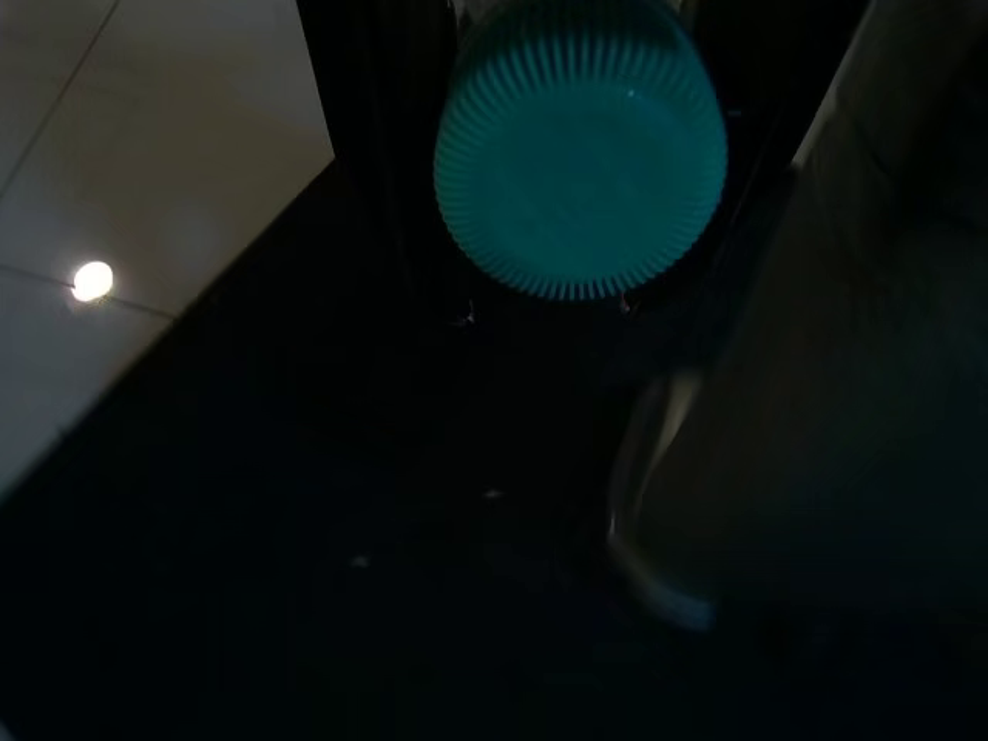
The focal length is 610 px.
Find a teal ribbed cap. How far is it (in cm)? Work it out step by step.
Pixel: (581, 147)
Opposite edges: (436, 150), (726, 150)
Span in pixels = 726 - 436 = 290 px
Physical span ~ 3.2 cm
Distance = focal length * physical span / span in pixels = 610 * 3.2 / 290 = 6.7 cm
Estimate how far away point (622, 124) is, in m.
0.064
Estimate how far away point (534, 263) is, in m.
0.075
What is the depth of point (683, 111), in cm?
6.3
